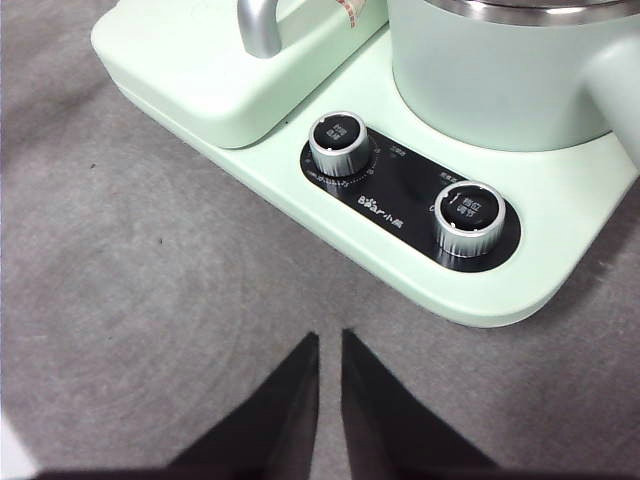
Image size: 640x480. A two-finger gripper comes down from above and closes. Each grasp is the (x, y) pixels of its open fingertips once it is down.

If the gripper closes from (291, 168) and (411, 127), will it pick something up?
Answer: No

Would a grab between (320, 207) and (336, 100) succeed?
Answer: Yes

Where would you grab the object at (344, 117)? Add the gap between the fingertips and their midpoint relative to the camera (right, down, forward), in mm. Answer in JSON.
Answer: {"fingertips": [[302, 166], [381, 143]], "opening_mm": 49, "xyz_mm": [8, -50, 266]}

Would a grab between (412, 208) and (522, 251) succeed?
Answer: Yes

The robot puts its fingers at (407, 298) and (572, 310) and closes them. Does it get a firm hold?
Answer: No

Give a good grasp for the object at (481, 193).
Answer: [[412, 217], [524, 233]]

